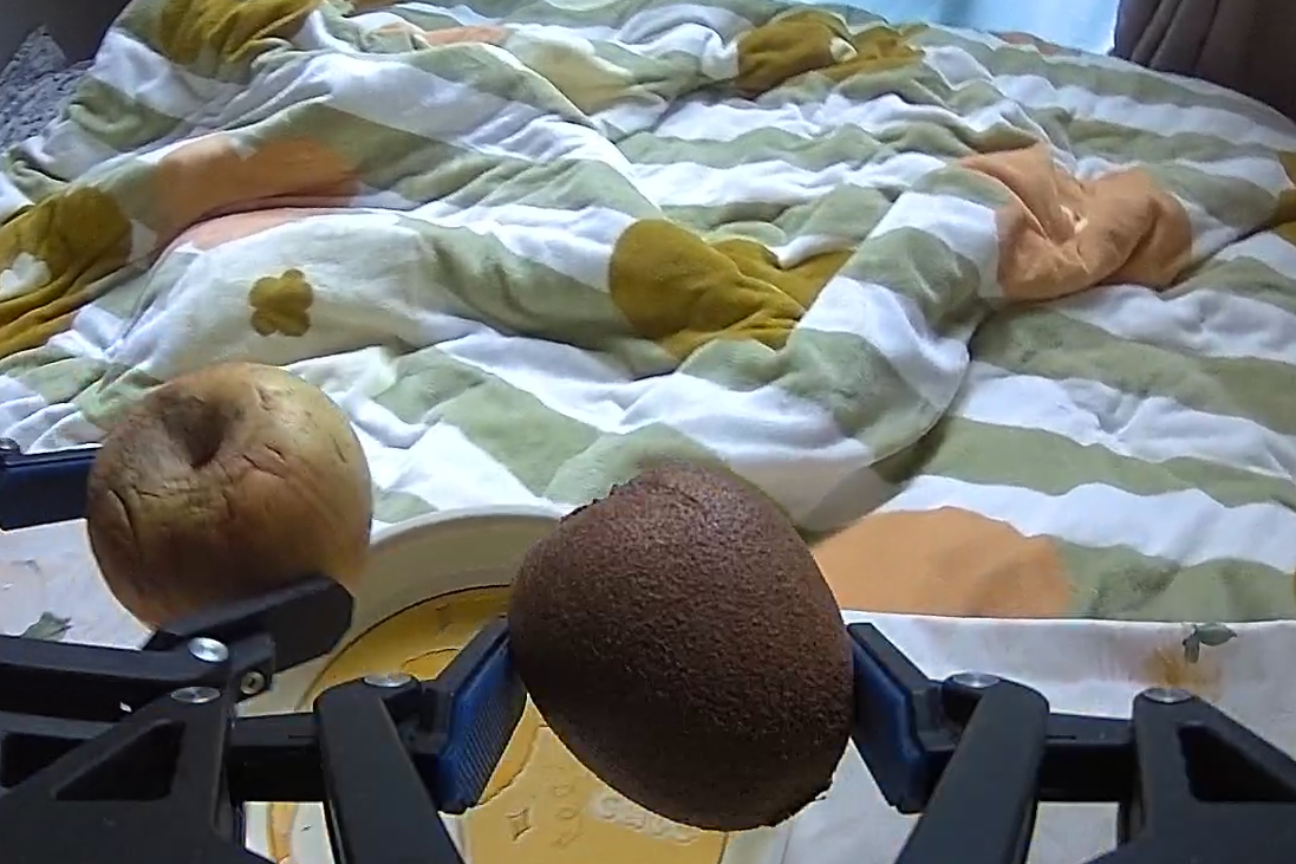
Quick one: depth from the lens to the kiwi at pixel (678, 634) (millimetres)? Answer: It's about 108mm away.
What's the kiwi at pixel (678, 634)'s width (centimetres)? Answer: Roughly 4.3cm.
